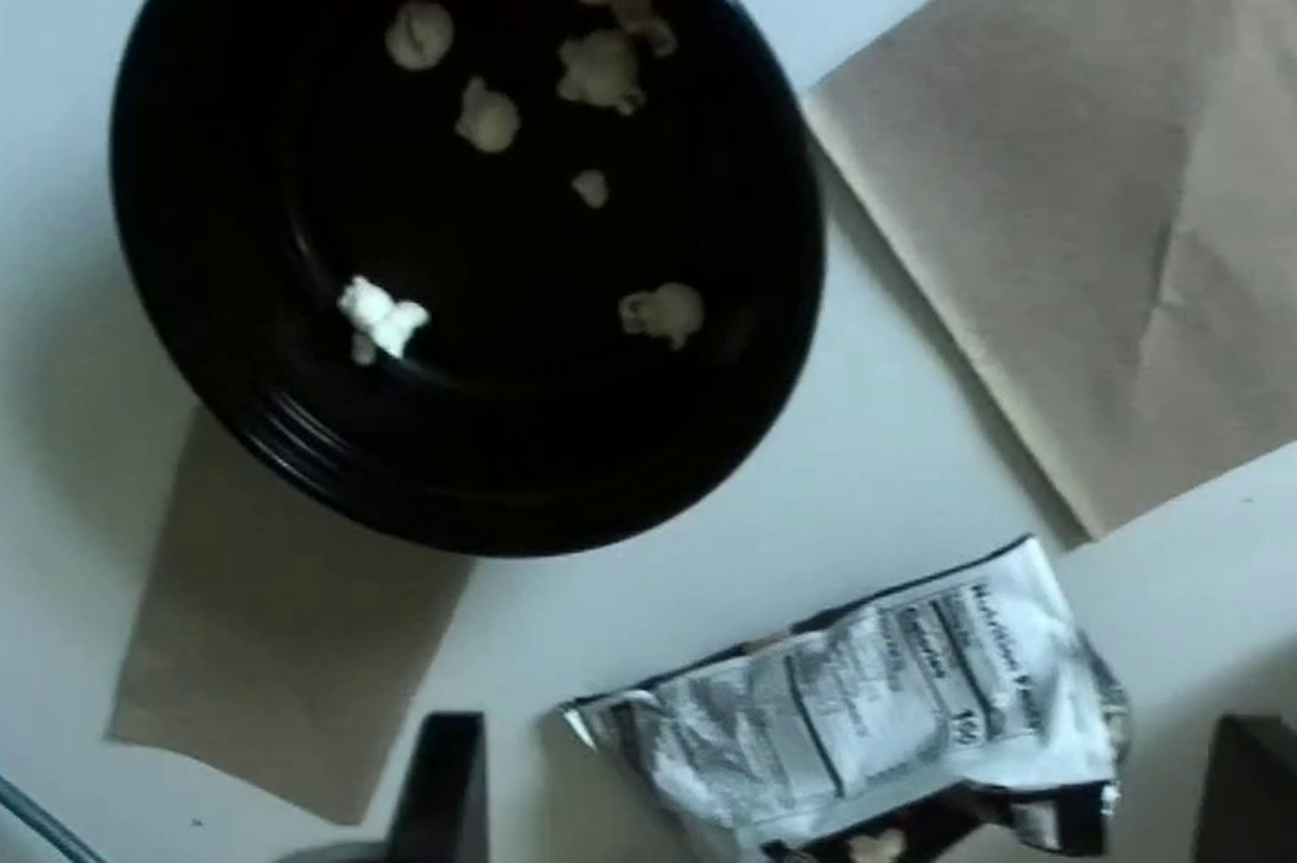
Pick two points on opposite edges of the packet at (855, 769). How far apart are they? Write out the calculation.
Physical span ≈ 15.0 cm
Edge pixels: (679, 835), (1113, 674)
Apparent span = √((1113 − 679)² + (835 − 674)²) = 463 px
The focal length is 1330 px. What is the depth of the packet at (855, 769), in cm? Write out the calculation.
Depth = focal length × physical span ÷ apparent span = 1330 × 15.0 ÷ 463 = 43.1 cm
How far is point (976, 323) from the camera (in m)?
0.38
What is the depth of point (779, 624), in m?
0.46
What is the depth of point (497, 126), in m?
0.36
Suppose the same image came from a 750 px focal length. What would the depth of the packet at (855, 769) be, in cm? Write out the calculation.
Depth = focal length × physical span ÷ apparent span = 750 × 15.0 ÷ 463 = 24.3 cm
